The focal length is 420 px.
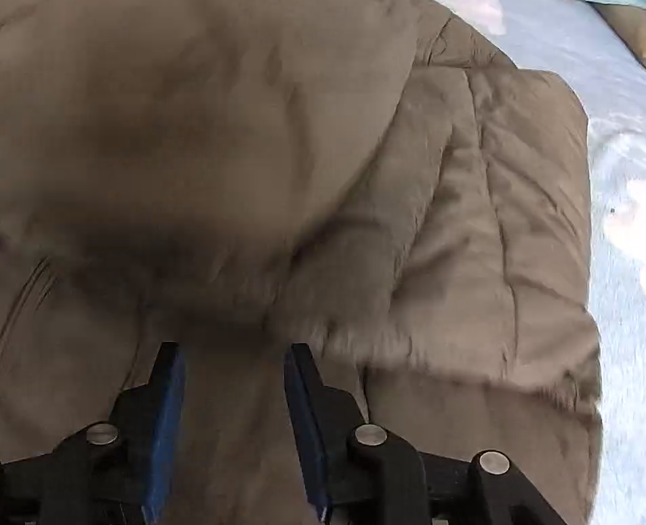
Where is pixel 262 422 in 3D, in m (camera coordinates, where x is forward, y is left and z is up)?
(0.132, 0.018, -0.054)

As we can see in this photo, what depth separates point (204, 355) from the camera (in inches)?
5.63

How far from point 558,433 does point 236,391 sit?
0.125 metres

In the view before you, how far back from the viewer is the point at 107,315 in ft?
0.478

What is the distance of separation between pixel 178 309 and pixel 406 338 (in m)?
0.084

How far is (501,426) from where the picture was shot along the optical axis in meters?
0.133

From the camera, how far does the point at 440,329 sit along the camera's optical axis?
140 mm

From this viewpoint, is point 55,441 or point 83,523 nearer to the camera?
point 83,523

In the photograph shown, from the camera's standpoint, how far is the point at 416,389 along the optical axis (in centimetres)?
13.9

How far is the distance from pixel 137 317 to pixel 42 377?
0.045 m

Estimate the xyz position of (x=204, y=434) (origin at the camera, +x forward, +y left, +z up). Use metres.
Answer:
(0.128, 0.037, -0.058)

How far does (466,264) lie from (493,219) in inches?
0.92

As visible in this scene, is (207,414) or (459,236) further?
(459,236)

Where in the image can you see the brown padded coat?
(476,186)

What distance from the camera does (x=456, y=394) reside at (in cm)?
13.8

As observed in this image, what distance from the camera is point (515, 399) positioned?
13.6cm

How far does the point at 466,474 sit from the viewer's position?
0.233 feet

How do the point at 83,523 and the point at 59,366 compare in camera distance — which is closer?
the point at 83,523
